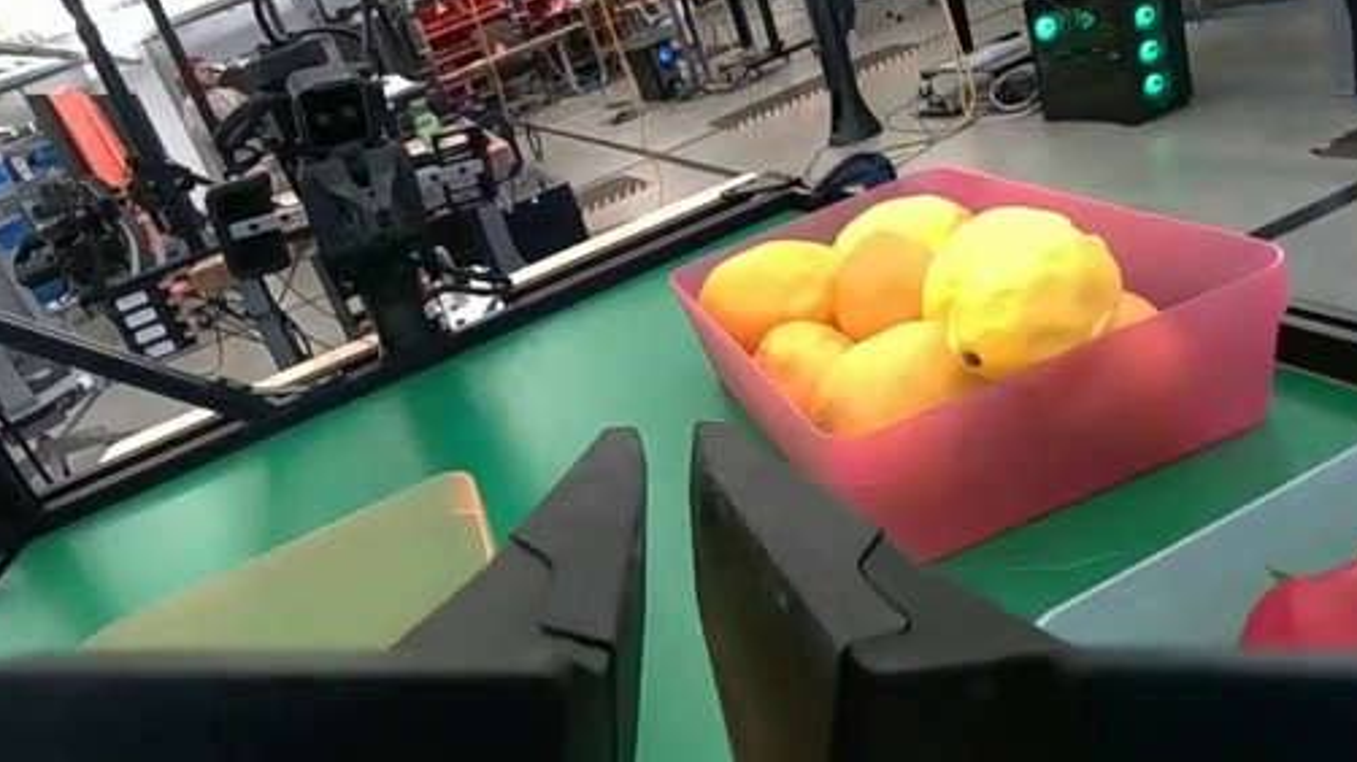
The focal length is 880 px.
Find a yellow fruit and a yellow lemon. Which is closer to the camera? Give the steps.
Yellow fruit: pixel (769, 285), depth: about 47.4 cm
Yellow lemon: pixel (1039, 293), depth: about 30.6 cm
Comparison: 30.6 < 47.4
Closer to the camera: yellow lemon
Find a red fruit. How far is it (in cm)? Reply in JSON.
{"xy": [1350, 609], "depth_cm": 18.5}
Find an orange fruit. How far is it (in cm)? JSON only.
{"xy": [804, 347], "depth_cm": 40.7}
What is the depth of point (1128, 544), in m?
0.301
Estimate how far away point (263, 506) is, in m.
0.610
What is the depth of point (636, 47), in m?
4.624
